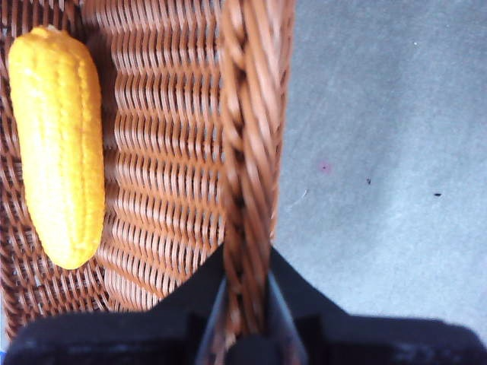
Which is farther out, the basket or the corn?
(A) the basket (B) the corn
B
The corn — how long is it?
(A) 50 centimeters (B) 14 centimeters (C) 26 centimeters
B
